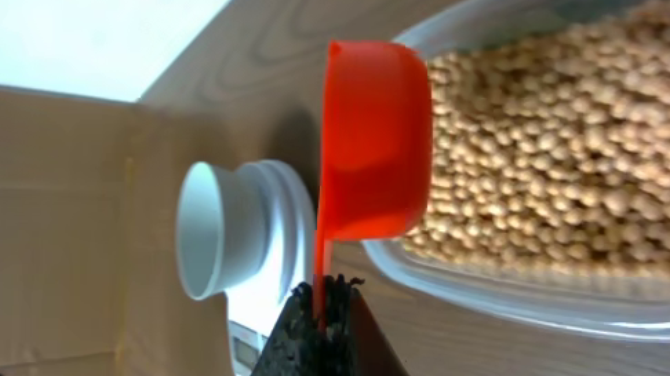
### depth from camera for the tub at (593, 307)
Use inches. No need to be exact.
The tub at (593, 307) sits about 6 inches away.

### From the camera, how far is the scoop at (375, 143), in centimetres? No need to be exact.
Approximately 10 centimetres.

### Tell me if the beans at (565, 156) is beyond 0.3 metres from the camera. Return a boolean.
false

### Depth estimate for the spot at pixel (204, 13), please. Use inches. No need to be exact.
25 inches, roughly.

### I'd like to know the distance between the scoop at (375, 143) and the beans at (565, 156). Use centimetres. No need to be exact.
Estimated: 10 centimetres.

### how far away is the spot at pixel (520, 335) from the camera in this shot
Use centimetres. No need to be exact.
I'd estimate 24 centimetres.

